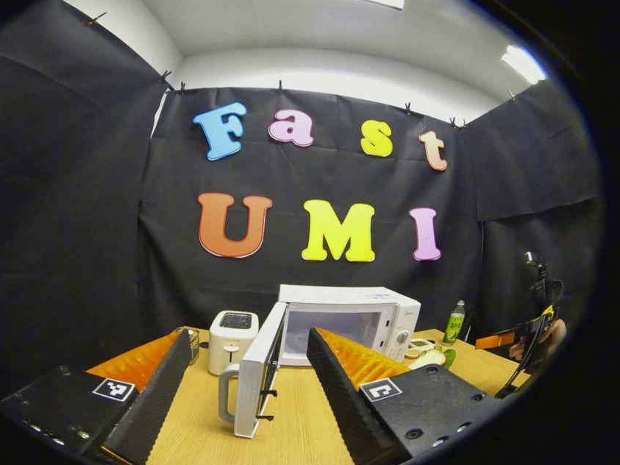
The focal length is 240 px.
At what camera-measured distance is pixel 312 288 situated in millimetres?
814

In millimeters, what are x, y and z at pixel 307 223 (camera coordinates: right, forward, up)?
(-9, 1080, 48)

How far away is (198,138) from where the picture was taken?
993mm

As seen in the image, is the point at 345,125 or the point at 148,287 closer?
the point at 148,287

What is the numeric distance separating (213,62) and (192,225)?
1338 millimetres

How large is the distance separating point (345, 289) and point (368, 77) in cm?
160.4

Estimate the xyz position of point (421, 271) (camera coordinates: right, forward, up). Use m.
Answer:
(0.598, 1.135, -0.223)

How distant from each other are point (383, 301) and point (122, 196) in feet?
3.358

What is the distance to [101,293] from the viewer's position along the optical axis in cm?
57.6

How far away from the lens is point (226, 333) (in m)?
0.495

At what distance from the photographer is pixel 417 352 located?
2.334ft

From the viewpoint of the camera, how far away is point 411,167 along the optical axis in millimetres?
1220

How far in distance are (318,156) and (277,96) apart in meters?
0.483

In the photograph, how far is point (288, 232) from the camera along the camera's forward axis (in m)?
1.054

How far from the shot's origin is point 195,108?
0.994 m

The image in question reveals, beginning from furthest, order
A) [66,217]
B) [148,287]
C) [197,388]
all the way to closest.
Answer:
[148,287]
[66,217]
[197,388]

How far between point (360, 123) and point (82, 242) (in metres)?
1.466

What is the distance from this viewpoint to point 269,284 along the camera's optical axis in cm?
99.4

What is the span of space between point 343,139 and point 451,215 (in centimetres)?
79.6

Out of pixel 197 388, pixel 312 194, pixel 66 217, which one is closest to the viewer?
pixel 197 388

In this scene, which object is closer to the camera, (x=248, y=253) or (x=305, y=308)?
(x=305, y=308)

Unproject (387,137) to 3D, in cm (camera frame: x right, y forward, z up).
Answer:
(48.4, 122.6, 60.8)

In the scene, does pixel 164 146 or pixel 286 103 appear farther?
pixel 286 103
